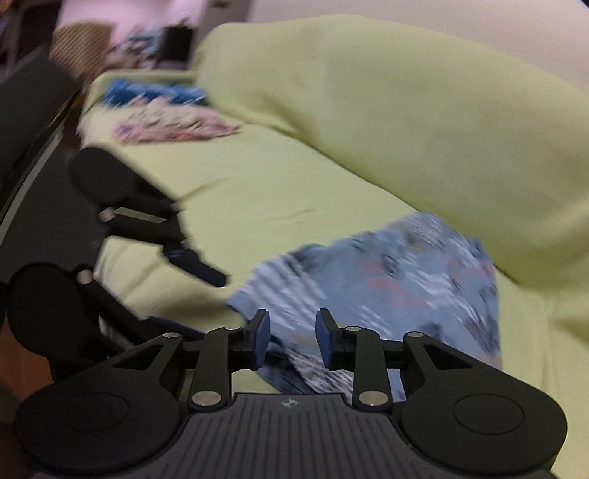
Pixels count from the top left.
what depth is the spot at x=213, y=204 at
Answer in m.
Roughly 0.357 m.
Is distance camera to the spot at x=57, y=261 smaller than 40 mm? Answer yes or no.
No.
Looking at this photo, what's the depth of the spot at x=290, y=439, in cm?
Roughly 4.3 cm.
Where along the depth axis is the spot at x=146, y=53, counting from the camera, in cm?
Roughly 207.6 cm.
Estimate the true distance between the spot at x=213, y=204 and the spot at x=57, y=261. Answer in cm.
Roughly 27.1 cm.
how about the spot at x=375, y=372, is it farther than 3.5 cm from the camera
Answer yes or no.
Yes.
